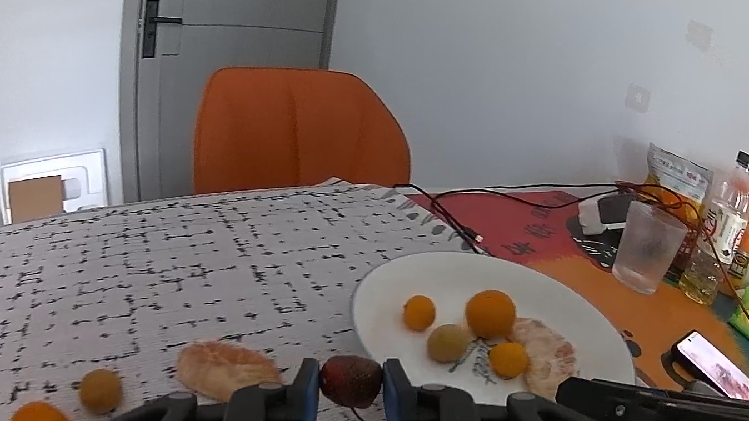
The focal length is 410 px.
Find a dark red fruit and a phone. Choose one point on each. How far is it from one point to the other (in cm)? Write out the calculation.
Dark red fruit: at (349, 379), depth ≈ 13.2 cm
Phone: at (692, 351), depth ≈ 31.0 cm
Gap in the image plane ≈ 34.8 cm
Depth gap = 31.0 - 13.2 = 17.8 cm
Total distance = sqrt(gap in the image plane^2 + depth gap^2) = sqrt(34.8^2 + 17.8^2) = 39.1 cm
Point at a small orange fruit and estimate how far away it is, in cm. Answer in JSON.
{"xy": [488, 309], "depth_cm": 29.0}
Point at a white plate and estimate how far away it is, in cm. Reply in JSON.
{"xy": [448, 279], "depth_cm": 33.6}
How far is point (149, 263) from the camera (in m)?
0.339
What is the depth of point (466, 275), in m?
0.341
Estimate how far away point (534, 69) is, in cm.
84.2
